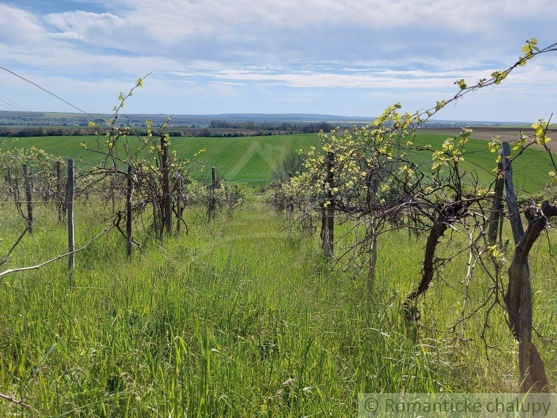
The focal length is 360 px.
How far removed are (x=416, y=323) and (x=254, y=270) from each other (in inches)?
105

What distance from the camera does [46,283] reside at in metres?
3.92

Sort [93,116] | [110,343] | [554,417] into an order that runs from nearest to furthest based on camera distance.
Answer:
[554,417], [110,343], [93,116]

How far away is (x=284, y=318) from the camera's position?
11.1 feet

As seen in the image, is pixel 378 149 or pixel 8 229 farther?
pixel 8 229

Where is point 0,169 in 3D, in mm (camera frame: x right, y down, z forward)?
(-10170, -1444, 13125)

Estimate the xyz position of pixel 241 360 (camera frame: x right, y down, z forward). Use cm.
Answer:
(-26, 106, 251)

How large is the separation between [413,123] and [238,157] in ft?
170

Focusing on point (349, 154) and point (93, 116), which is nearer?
point (349, 154)

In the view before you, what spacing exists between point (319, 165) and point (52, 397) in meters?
5.93

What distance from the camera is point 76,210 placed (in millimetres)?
8750

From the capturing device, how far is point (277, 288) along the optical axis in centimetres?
415

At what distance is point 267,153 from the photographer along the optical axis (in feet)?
181

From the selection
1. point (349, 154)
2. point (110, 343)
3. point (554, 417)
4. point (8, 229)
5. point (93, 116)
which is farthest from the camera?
point (8, 229)

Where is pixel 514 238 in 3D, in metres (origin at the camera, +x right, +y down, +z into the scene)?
(1.55, 0.19, 2.35)

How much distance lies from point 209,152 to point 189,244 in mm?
49517

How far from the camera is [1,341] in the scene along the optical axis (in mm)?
2955

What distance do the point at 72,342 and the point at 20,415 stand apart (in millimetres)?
959

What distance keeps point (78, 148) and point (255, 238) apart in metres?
48.6

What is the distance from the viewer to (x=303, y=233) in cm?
719

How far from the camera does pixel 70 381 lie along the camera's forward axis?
2318mm

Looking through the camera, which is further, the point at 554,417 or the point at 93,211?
the point at 93,211

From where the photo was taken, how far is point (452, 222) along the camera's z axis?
8.60 ft
